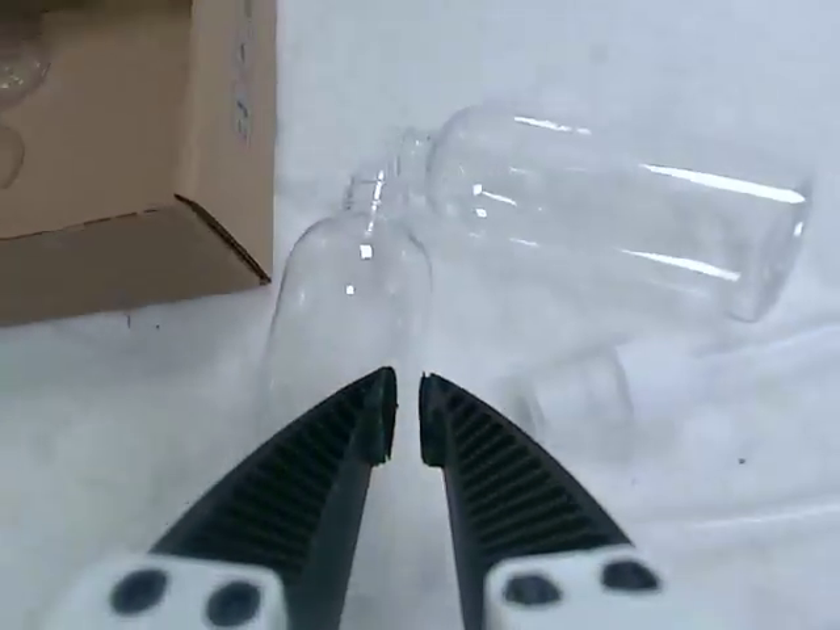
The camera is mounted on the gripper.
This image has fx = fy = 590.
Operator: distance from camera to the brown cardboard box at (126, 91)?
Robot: 270 millimeters.
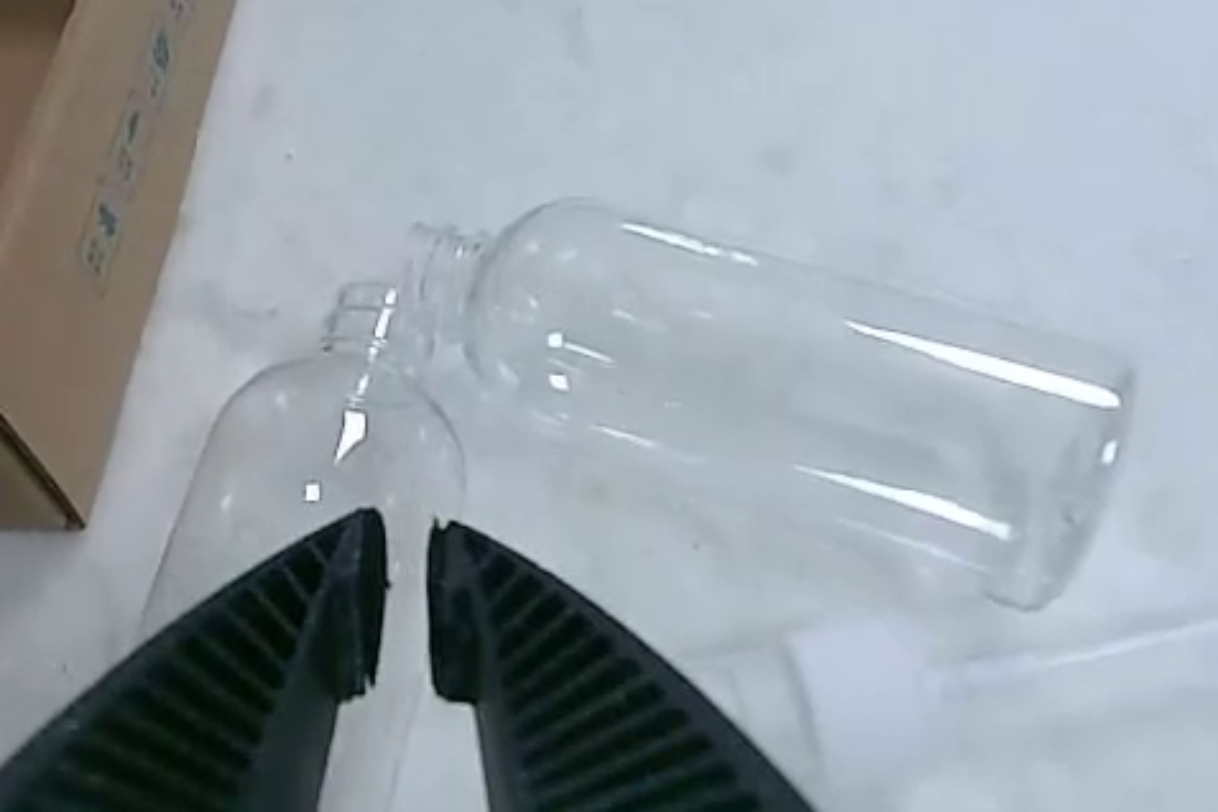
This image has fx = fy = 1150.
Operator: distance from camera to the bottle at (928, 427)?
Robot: 218 millimeters.
